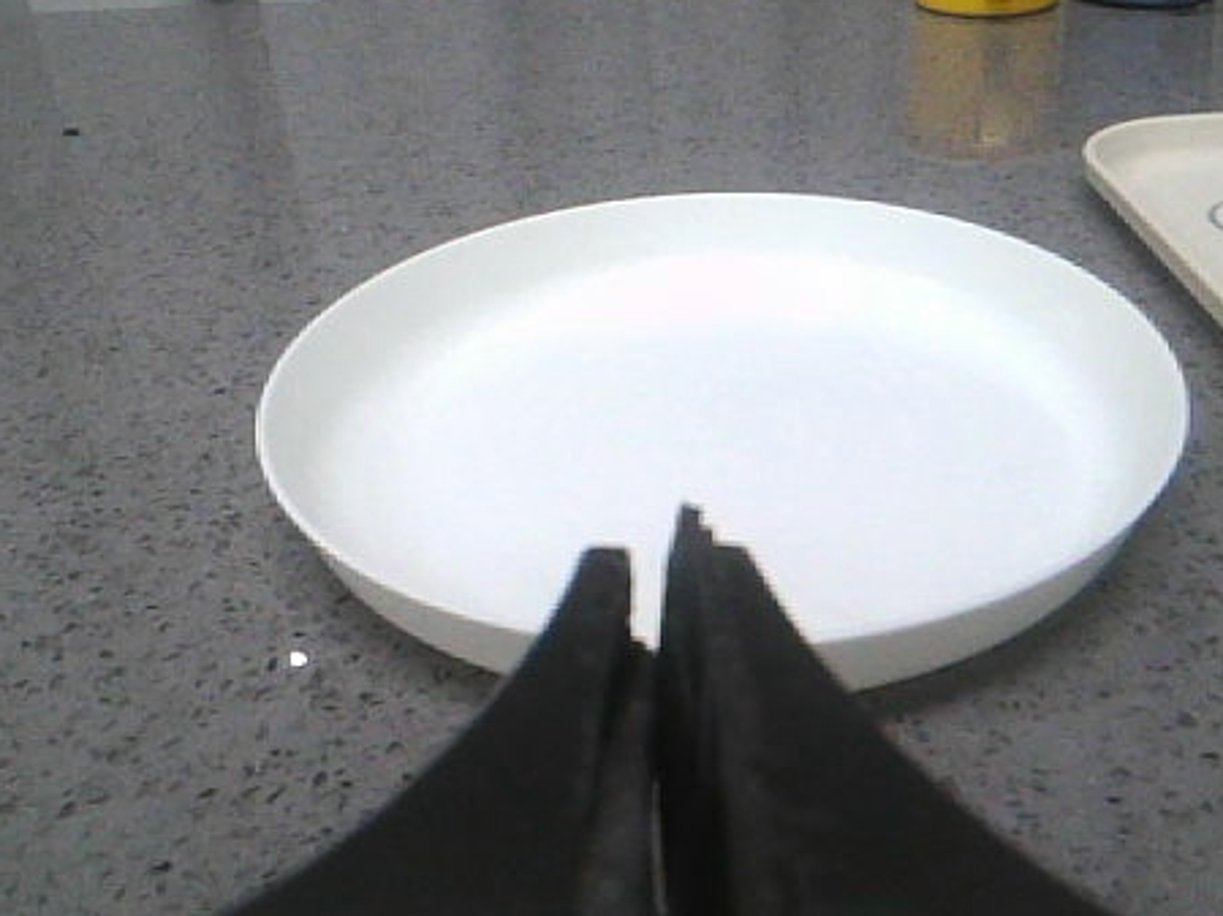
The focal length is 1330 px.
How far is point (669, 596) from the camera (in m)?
0.121
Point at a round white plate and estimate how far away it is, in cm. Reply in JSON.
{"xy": [724, 411], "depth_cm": 29.2}
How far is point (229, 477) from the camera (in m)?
0.281
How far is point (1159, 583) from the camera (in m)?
0.232
